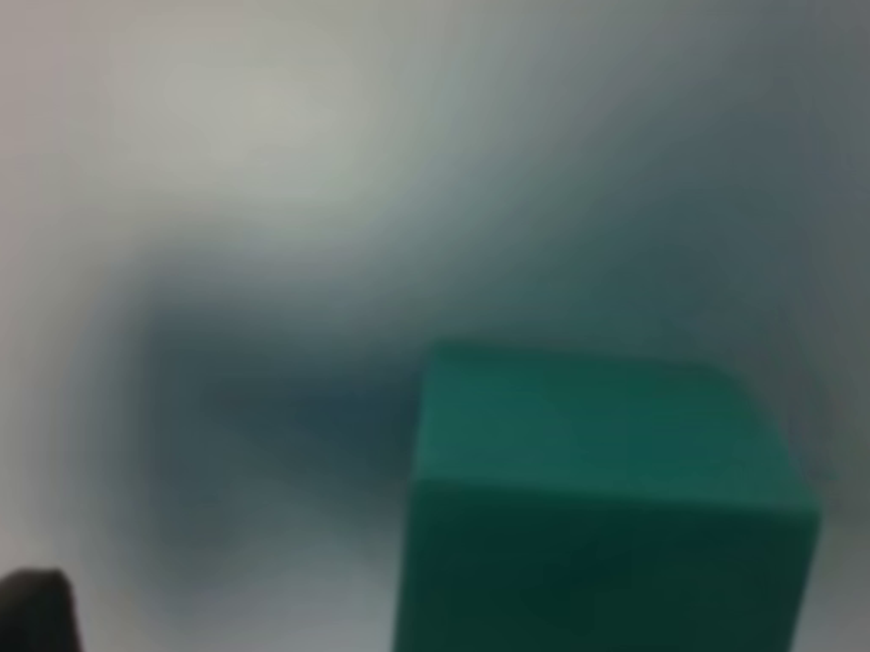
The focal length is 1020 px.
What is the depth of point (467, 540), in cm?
10.8
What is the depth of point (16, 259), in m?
0.151
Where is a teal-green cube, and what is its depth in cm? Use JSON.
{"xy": [610, 540], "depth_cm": 10.8}
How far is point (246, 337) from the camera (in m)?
0.153
